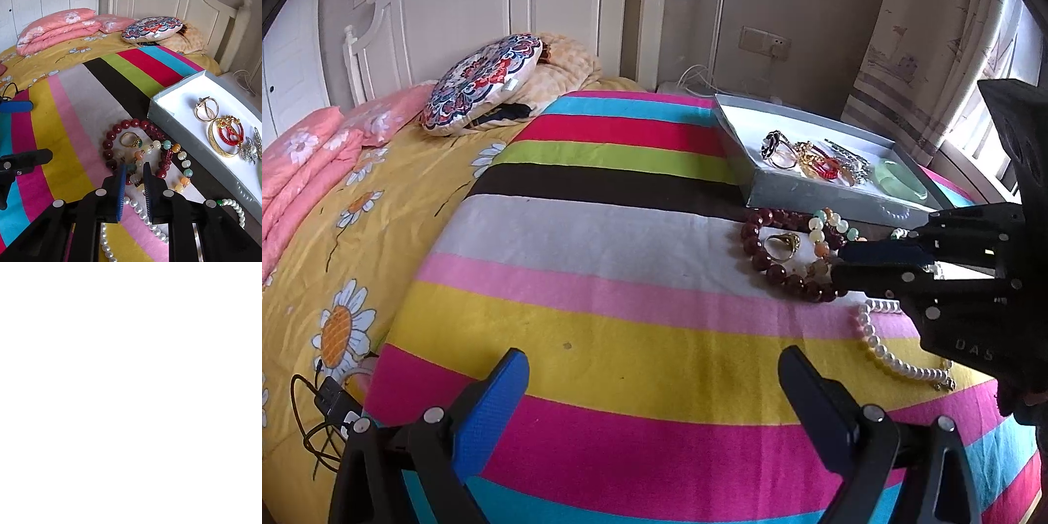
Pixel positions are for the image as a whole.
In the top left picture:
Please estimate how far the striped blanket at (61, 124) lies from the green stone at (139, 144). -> 4.3 inches
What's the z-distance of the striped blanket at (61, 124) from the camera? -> 6.7 inches
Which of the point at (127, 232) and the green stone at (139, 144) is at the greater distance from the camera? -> The green stone at (139, 144)
